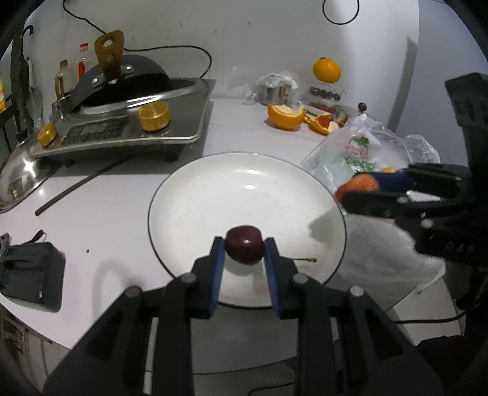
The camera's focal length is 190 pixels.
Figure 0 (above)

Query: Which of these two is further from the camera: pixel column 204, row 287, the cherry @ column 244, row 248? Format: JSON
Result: {"answer": "cherry @ column 244, row 248"}
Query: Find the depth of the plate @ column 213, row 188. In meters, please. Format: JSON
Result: {"answer_m": 0.214}
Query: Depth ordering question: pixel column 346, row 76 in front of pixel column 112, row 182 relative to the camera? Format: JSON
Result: {"answer": false}
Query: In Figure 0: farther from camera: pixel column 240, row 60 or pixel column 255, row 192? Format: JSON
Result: {"answer": "pixel column 240, row 60"}
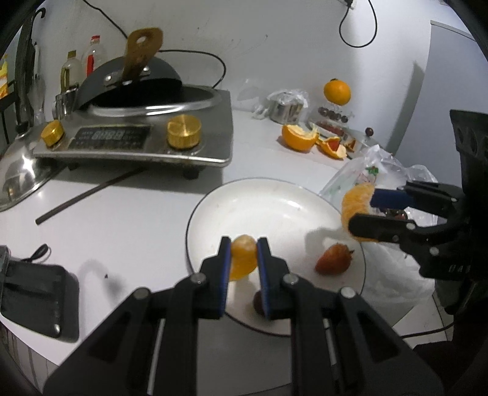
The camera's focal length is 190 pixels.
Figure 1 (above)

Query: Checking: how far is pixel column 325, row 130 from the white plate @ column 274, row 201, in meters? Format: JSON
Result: {"answer_m": 0.479}
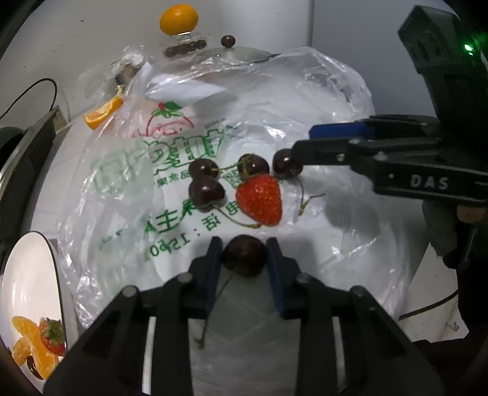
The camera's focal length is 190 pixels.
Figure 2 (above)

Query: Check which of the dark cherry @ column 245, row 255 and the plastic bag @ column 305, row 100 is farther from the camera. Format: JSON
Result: {"answer": "plastic bag"}
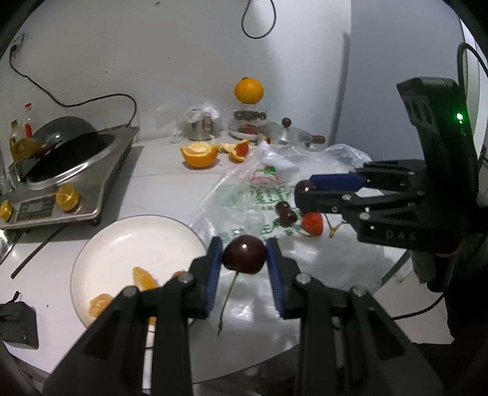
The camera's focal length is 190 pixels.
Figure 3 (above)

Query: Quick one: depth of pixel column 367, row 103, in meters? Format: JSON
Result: {"answer_m": 0.497}
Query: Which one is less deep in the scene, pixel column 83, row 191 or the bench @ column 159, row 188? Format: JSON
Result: {"answer": "pixel column 83, row 191"}
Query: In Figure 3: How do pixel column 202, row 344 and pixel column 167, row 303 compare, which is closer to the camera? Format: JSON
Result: {"answer": "pixel column 167, row 303"}
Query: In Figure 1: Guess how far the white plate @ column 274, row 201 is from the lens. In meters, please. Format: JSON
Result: {"answer_m": 0.235}
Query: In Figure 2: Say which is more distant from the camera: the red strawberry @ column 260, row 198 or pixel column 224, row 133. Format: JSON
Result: {"answer": "pixel column 224, row 133"}
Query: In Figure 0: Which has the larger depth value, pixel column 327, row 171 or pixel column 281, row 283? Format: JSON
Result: {"answer": "pixel column 327, row 171"}
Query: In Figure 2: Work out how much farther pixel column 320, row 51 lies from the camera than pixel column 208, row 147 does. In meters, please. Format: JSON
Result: {"answer_m": 0.195}
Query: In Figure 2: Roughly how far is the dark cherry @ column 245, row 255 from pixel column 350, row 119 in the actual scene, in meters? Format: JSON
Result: {"answer_m": 0.174}
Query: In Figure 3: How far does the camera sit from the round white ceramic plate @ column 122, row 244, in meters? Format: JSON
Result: {"answer_m": 0.220}
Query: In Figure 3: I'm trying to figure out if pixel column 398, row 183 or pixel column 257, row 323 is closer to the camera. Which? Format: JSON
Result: {"answer": "pixel column 398, row 183"}
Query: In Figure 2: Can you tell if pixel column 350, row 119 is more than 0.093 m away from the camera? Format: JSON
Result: {"answer": true}
